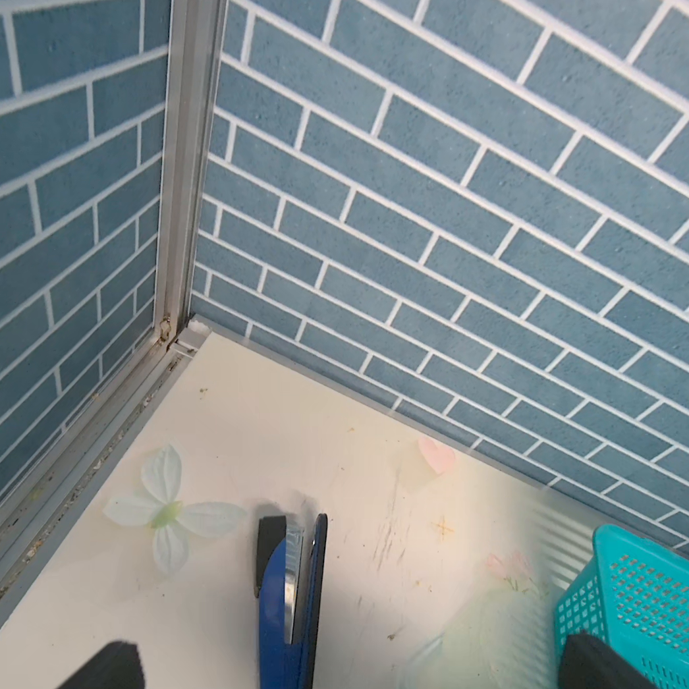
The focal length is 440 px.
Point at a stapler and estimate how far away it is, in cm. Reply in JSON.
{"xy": [287, 575], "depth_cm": 37.7}
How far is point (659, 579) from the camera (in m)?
0.448
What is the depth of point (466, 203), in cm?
42.0
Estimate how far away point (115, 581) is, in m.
0.353
